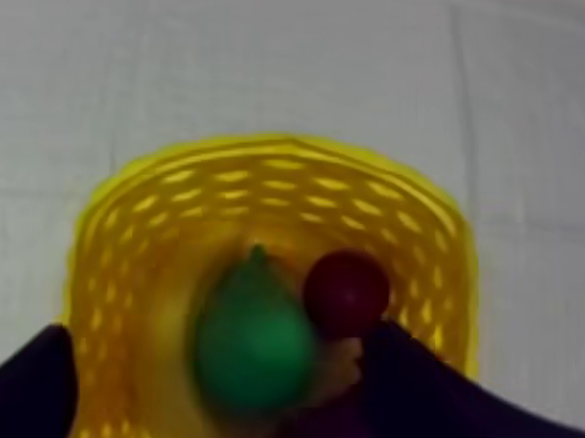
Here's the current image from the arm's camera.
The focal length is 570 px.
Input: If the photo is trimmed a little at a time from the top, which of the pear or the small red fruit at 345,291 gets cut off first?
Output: The small red fruit.
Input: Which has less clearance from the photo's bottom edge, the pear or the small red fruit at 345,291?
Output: The pear.
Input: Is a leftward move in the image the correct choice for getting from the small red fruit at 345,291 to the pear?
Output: Yes.
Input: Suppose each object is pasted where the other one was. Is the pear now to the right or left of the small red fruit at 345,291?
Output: Right.
